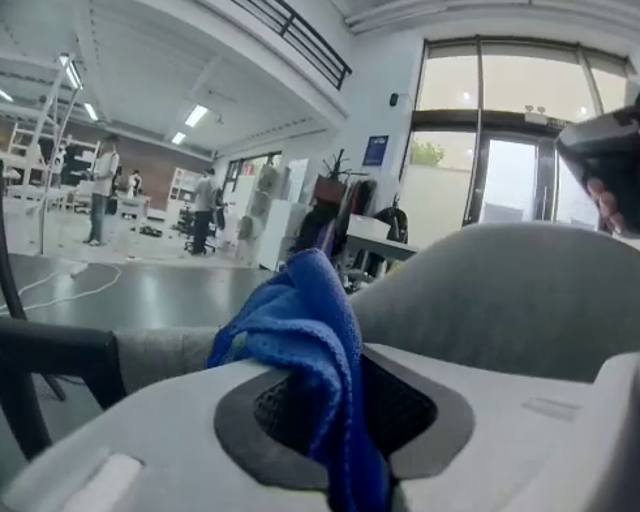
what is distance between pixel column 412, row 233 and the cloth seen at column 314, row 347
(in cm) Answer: 251.2 cm.
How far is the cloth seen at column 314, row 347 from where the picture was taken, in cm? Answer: 9.1 cm.
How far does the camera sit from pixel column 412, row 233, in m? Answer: 2.295 m.
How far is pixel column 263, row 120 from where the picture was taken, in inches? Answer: 137.6 in.
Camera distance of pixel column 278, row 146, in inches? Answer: 161.8 in.
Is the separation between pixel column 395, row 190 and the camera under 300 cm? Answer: Yes.
